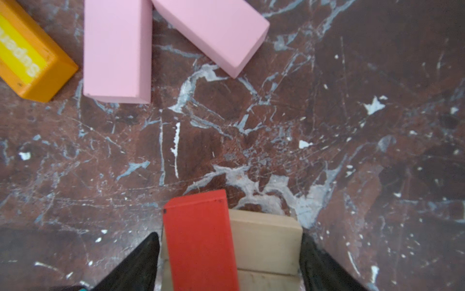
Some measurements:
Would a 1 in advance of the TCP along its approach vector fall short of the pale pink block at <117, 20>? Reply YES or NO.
YES.
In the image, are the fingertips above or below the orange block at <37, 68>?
In the image, the fingertips are below the orange block at <37, 68>.
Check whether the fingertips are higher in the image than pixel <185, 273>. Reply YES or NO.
YES.
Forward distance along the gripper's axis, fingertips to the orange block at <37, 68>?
About 1.3 in.
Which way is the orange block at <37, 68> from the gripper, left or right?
Left, that's it.
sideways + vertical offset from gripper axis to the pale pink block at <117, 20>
Go 2.2 in to the left and 4.1 in up.
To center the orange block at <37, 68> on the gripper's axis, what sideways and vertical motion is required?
The sideways and vertical offset from the gripper's axis to the orange block at <37, 68> is 3.8 in to the left and 3.3 in up.
